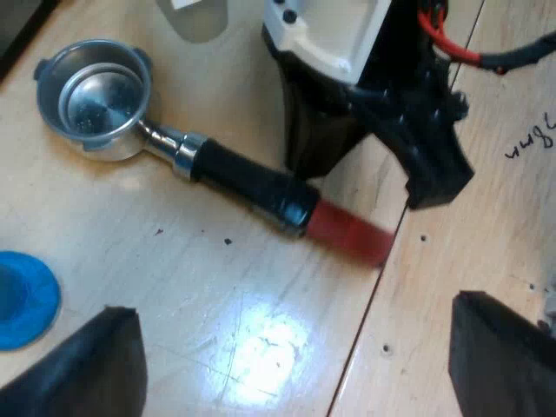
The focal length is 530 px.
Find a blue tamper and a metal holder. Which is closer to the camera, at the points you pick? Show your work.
Blue tamper: at (22, 300), depth: about 25.6 cm
Metal holder: at (94, 97), depth: about 29.8 cm
Comparison: 25.6 < 29.8
Answer: blue tamper
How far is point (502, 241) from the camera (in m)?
0.321
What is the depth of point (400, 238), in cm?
31.3
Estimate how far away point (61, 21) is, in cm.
33.3
